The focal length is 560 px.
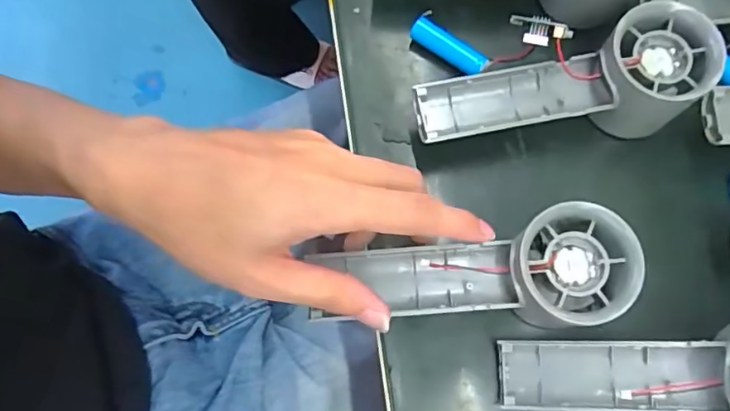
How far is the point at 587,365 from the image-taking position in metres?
0.280

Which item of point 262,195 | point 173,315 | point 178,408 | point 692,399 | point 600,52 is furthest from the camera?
point 173,315

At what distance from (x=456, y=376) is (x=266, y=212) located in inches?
5.65

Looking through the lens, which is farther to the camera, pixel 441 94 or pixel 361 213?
pixel 441 94

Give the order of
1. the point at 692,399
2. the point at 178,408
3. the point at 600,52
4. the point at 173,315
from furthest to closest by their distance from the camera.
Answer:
the point at 173,315
the point at 178,408
the point at 600,52
the point at 692,399

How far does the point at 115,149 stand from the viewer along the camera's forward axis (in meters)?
0.241

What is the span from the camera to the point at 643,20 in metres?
0.293

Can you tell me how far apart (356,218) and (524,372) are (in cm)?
13.2

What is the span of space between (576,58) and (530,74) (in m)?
0.028

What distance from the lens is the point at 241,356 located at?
44.8cm

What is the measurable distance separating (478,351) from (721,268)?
0.146m

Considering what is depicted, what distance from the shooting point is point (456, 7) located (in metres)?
0.361

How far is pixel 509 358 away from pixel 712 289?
12.3cm

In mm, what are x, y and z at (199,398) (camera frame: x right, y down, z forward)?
(-125, 146, 427)

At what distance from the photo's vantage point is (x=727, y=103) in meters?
0.302

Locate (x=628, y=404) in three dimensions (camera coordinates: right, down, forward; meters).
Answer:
(0.129, 0.097, 0.265)

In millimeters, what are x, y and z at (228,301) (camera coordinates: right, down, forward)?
(-117, 83, 486)

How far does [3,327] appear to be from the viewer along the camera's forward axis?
31.0 cm

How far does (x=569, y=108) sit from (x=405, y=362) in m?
0.165

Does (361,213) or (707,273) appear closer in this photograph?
(361,213)

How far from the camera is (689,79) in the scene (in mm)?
285

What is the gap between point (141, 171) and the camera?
9.21 inches

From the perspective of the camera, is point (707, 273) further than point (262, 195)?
Yes
